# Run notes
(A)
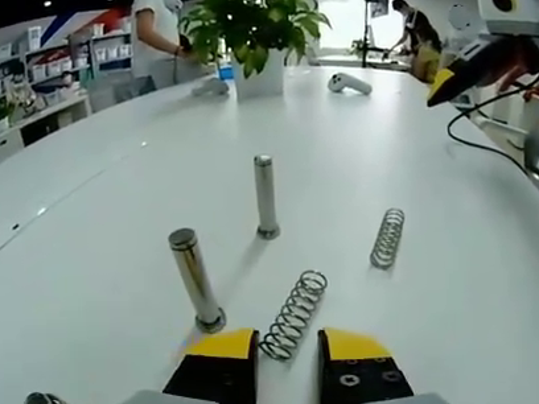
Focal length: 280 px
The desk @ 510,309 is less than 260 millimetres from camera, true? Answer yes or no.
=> Yes.
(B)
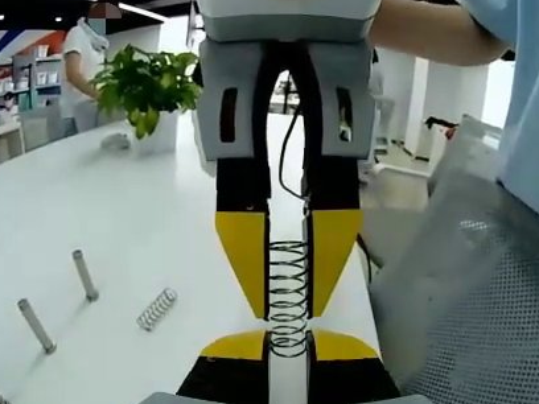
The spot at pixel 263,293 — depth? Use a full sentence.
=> The distance between the camera and the spot at pixel 263,293 comes out to 110 millimetres.
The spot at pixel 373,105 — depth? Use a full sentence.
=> The distance between the camera and the spot at pixel 373,105 comes out to 115 millimetres.
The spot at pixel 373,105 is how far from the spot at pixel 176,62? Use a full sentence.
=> The distance from the spot at pixel 176,62 to the spot at pixel 373,105 is 708 millimetres.
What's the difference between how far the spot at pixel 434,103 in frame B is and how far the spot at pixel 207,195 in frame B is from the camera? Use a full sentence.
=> The depth offset of the spot at pixel 434,103 in frame B relative to the spot at pixel 207,195 in frame B is 3450 millimetres.
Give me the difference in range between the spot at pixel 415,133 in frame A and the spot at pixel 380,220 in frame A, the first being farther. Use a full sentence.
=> Depth-wise, the spot at pixel 415,133 in frame A exceeds the spot at pixel 380,220 in frame A by 182 millimetres.
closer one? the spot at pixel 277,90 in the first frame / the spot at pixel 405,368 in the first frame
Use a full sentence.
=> Of the spot at pixel 277,90 in the first frame and the spot at pixel 405,368 in the first frame, nearest the camera position is the spot at pixel 405,368 in the first frame.
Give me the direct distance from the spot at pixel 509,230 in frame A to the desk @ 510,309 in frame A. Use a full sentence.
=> The real-world distance between the spot at pixel 509,230 in frame A and the desk @ 510,309 in frame A is approximately 94 millimetres.
